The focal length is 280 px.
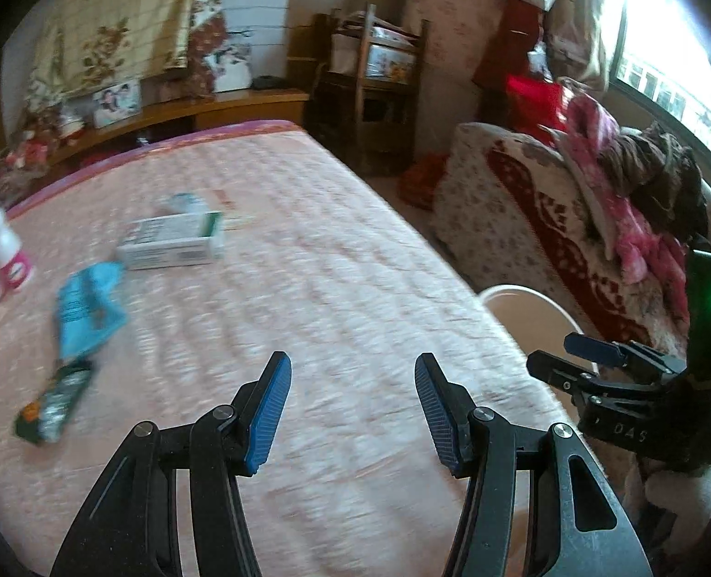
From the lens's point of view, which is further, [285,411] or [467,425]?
[285,411]

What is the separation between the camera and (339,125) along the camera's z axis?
4.111 feet

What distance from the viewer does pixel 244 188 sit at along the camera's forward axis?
1.106 ft

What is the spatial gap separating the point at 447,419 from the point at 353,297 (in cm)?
16.8

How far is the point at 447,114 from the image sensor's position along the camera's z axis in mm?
1281

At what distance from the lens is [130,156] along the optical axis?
0.404 metres

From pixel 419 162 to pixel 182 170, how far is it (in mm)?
1138

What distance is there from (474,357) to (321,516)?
16.5cm

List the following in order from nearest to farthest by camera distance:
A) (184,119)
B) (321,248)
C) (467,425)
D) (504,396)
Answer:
1. (467,425)
2. (504,396)
3. (321,248)
4. (184,119)

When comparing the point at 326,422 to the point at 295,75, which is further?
the point at 295,75

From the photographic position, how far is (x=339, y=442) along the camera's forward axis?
0.156 m

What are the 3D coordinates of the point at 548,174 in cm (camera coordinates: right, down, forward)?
(49.6, -29.6, 56.2)

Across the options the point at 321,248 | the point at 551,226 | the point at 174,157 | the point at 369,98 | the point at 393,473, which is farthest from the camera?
the point at 369,98

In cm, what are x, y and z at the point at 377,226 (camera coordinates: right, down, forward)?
(2.4, -6.9, 31.4)

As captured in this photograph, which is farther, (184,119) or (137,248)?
(184,119)

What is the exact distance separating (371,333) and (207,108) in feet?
4.210

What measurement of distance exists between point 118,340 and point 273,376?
17.8 cm

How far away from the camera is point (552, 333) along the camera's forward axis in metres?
0.409

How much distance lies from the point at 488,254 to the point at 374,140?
2.656 feet

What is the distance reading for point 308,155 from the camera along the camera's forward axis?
1.436ft

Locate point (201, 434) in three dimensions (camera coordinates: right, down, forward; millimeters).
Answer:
(-42, 40, 62)

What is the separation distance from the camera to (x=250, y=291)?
22.6 cm

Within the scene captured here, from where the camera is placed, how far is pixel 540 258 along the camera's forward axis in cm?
61.6
